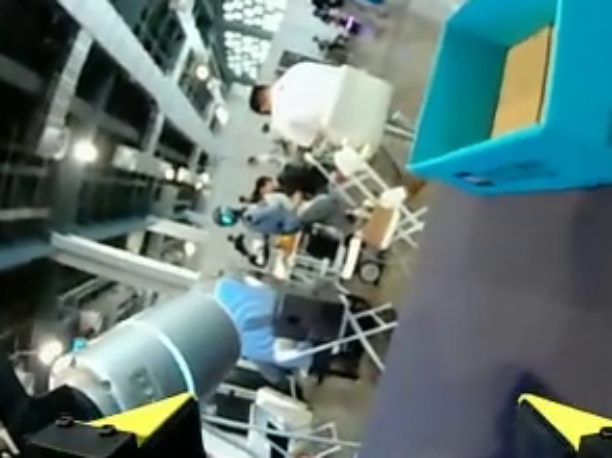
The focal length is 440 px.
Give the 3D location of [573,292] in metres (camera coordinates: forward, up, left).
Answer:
(0.425, -0.071, -0.300)

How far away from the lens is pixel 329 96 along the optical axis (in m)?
2.399

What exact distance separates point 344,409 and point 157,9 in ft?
23.227

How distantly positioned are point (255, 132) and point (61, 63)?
3.336 m

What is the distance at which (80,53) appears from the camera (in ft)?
18.053

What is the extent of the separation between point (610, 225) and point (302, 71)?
2.352 m

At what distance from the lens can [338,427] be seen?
365.1cm

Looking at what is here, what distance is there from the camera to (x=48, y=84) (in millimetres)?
5357

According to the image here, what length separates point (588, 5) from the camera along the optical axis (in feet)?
1.139

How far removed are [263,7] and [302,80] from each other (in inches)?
212.26

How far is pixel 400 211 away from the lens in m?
2.302

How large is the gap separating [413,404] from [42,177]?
6.829m

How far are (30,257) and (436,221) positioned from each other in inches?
254.62

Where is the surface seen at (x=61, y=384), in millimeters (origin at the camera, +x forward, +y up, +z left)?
(260, -105, 175)

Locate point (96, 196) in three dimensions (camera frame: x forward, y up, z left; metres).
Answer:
(7.040, 0.576, 3.669)

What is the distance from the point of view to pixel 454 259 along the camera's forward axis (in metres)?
0.750

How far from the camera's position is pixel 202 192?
732.3cm

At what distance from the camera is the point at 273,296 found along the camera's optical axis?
2.904 meters

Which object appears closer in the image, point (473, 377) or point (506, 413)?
point (506, 413)

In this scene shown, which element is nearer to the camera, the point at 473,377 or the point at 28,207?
the point at 473,377

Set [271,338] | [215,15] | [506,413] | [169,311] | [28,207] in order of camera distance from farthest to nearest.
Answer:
1. [215,15]
2. [28,207]
3. [271,338]
4. [506,413]
5. [169,311]

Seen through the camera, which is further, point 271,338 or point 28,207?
point 28,207

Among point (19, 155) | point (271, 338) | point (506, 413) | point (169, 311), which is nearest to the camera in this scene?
point (169, 311)
